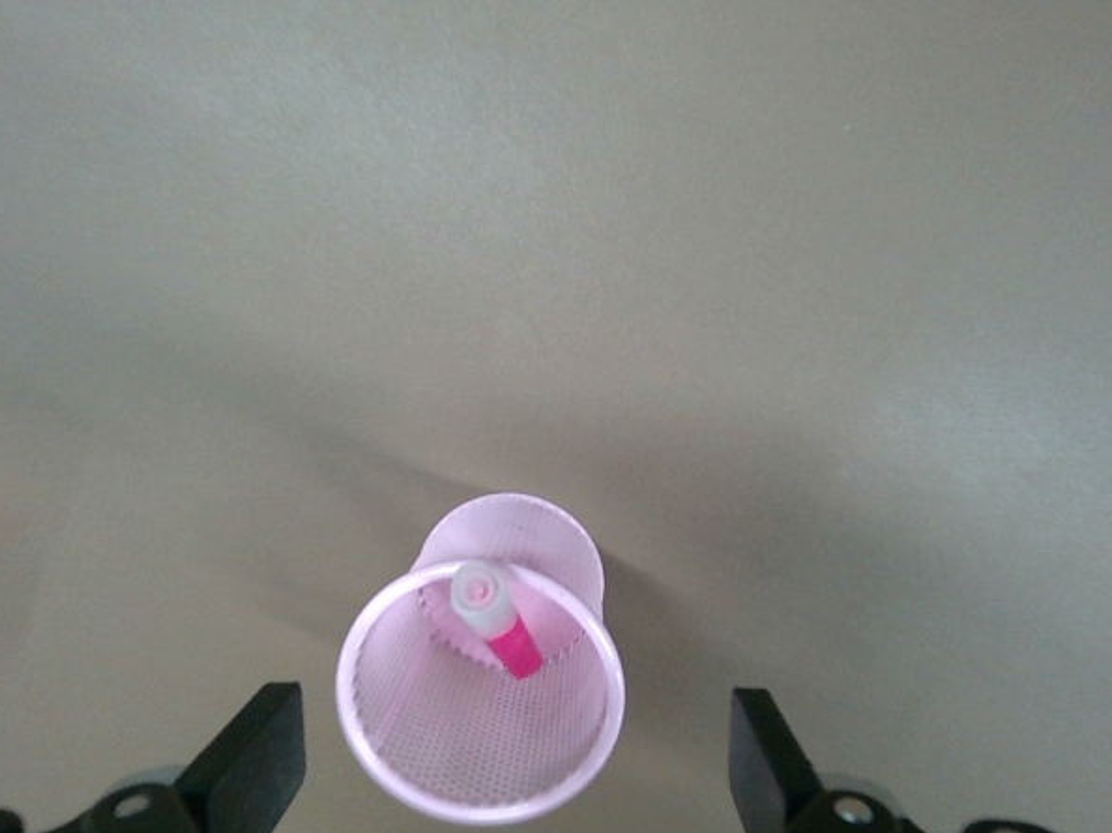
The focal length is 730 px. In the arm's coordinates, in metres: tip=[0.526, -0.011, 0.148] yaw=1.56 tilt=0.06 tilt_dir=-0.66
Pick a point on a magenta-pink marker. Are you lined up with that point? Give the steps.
Magenta-pink marker: pixel (495, 624)
Spot straight below the gripper: (552, 552)
Offset right in the image: about -0.011 m
Offset up in the image: about 0.005 m, ignoring height (the point only appears below the landing spot because of the viewpoint)
Image right, in the arm's axes = (cos(yaw), sin(yaw)) = (cos(1.56), sin(1.56)) = (0.011, 1.000)
Image up, in the arm's axes = (-sin(yaw), cos(yaw)) = (-1.000, 0.011)
Move = offset right * image right + offset up * image up = -0.011 * (0.011, 1.000) + 0.005 * (-1.000, 0.011) = (-0.005, -0.011) m
New position = tip + move = (0.526, -0.011) + (-0.005, -0.011) = (0.521, -0.022) m
Length of the move = sqrt((-0.005)^2 + (-0.011)^2) = 0.012 m
Lined up (within 0.02 m)? 0.012 < 0.02, so yes
